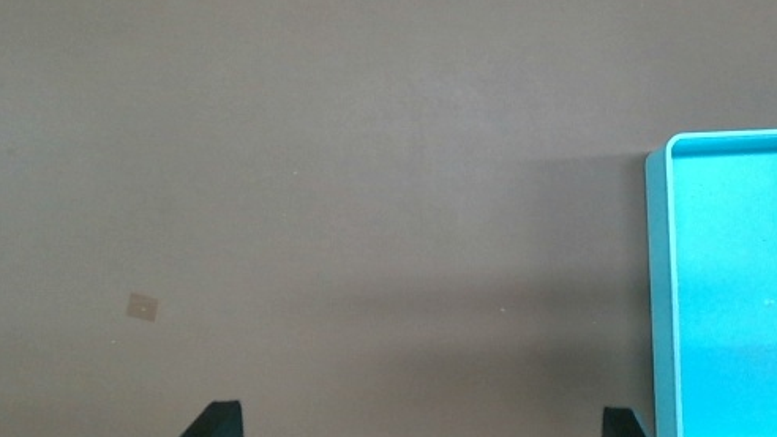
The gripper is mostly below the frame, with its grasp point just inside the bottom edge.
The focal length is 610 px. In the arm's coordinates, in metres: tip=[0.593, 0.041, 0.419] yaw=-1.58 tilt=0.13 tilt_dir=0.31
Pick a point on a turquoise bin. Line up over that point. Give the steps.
Turquoise bin: pixel (664, 294)
Where the gripper would land: (472, 265)
Error right in the picture ≈ 0.167 m
Error up in the picture ≈ -0.021 m
Picture right, in the arm's axes = (cos(yaw), sin(yaw)) = (cos(-1.58), sin(-1.58)) = (-0.009, -1.000)
Picture up, in the arm's axes = (-sin(yaw), cos(yaw)) = (1.000, -0.009)
Move = error right · picture right + error up · picture up = 0.167 · (-0.009, -1.000) + (-0.021) · (1.000, -0.009) = (-0.023, -0.167) m
New position = tip + move = (0.593, 0.041) + (-0.023, -0.167) = (0.570, -0.126) m
Distance to move = √((-0.023)² + (-0.167)²) = 0.169 m
Already lined up (within 0.02 m)? 0.169 ≥ 0.02, so no
